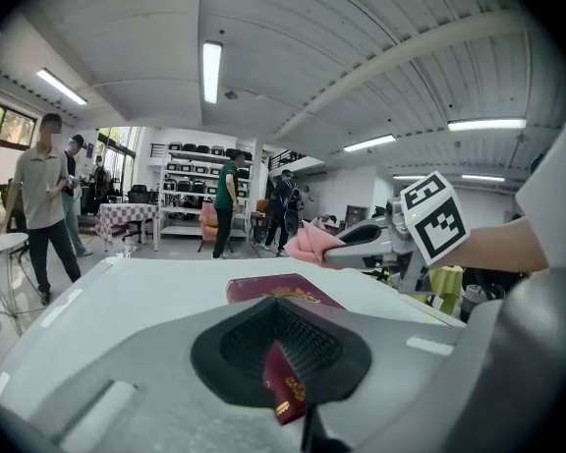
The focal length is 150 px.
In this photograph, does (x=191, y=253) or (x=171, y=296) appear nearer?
(x=171, y=296)

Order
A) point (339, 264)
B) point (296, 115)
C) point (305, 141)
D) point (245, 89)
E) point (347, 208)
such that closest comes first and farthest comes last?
point (339, 264), point (245, 89), point (296, 115), point (305, 141), point (347, 208)

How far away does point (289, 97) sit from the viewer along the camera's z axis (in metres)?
2.185

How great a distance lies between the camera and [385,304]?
1.034 feet

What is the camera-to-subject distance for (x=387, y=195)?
5.009 meters

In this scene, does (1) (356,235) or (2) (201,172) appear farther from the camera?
(2) (201,172)

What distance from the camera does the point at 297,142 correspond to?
161.05 inches

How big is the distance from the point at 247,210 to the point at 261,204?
2.077 feet

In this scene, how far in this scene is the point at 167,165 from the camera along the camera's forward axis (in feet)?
8.276

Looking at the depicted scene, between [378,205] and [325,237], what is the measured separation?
5.744 metres

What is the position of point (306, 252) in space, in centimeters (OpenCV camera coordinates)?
(3.8, 4.2, 24.2)

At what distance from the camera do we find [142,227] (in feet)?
7.062

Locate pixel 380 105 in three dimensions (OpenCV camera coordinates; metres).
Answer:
(1.740, -2.092, 1.912)

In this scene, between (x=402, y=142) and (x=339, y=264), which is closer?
(x=339, y=264)

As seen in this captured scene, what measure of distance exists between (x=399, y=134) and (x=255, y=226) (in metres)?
4.029

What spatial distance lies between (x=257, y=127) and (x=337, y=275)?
409.3cm

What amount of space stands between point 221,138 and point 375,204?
21.985 ft

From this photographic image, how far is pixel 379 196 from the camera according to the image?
477.8 centimetres

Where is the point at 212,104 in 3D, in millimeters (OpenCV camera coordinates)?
(-1415, -2533, 2351)

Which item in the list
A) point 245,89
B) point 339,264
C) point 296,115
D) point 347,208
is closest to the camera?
point 339,264

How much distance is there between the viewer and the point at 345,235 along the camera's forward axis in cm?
23.8

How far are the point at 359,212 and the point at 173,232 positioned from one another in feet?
18.481

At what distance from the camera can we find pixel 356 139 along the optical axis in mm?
3310
